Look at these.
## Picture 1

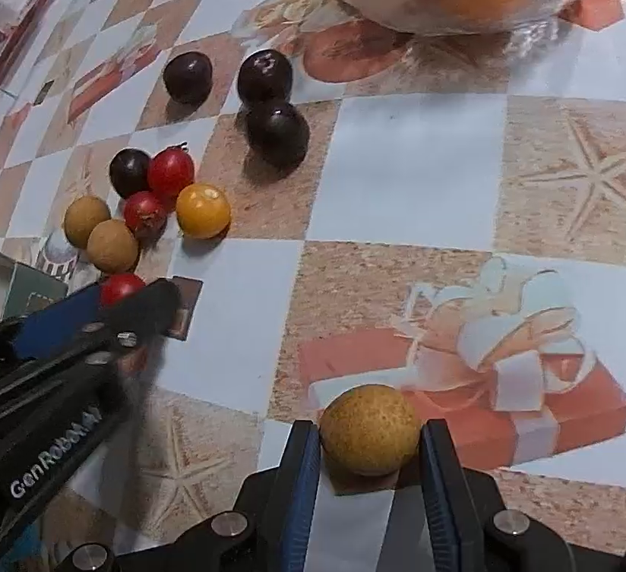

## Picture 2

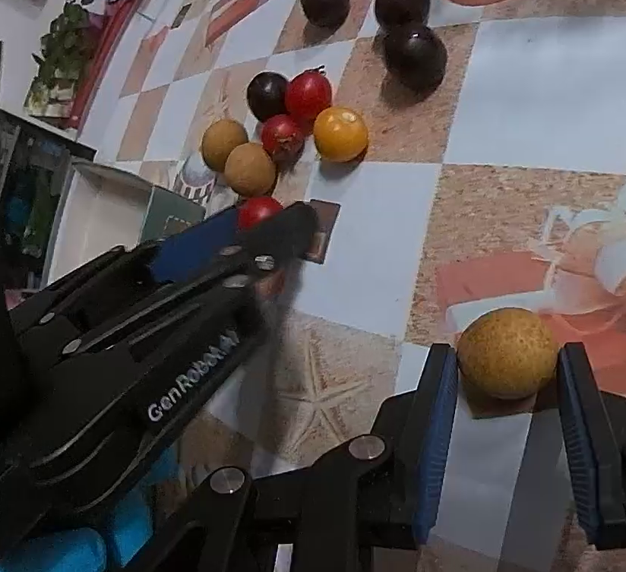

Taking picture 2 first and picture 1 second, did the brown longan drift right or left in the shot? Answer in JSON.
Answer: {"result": "left"}
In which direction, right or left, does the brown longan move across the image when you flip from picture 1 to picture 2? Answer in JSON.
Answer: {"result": "right"}
